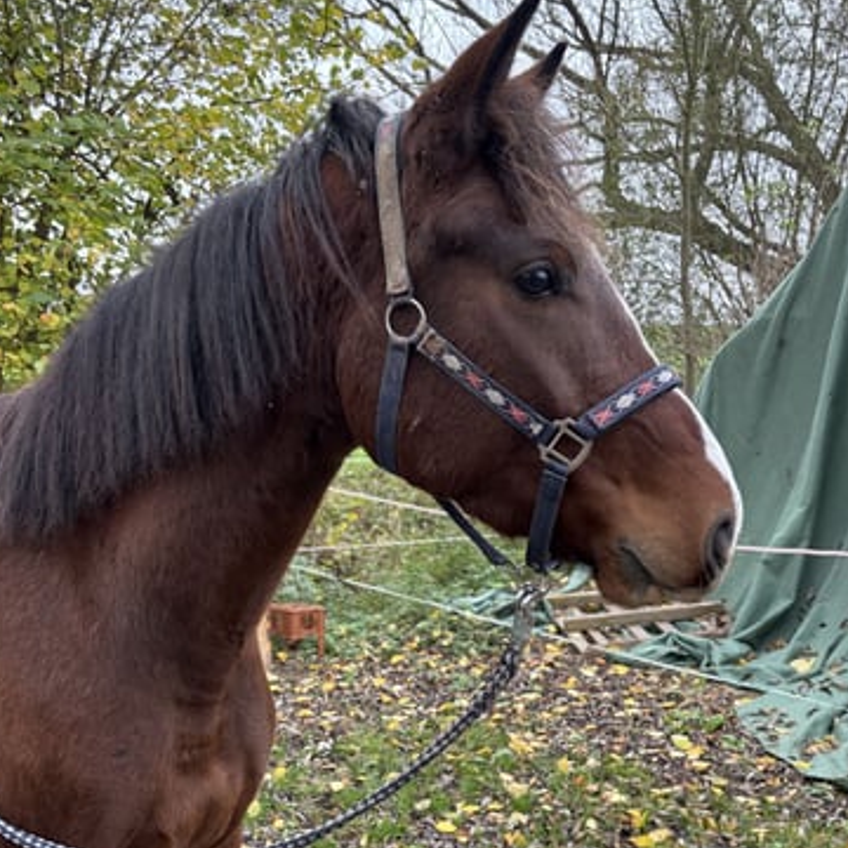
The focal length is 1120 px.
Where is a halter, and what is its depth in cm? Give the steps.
Position in the image: (479, 382)
Edge pixels: (380, 123), (568, 477)
Size in the image = √((568 - 380)² + (477 - 123)²) = 401 px
Real size ≈ 40.0 cm
Depth = focal length · real size / size in the image = 1120 · 40.0 / 401 = 111.7 cm
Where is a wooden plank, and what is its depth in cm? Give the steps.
Position in the image: (632, 615)
Edge pixels: (559, 623), (719, 608)
Size in the image = √((719 - 559)² + (623 - 608)²) = 161 px
Real size ≈ 53.5 cm
Depth = focal length · real size / size in the image = 1120 · 53.5 / 161 = 372.2 cm
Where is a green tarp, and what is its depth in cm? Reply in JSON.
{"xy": [823, 481], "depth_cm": 355.1}
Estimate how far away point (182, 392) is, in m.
1.18
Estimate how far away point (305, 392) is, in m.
1.18
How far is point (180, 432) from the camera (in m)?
1.18
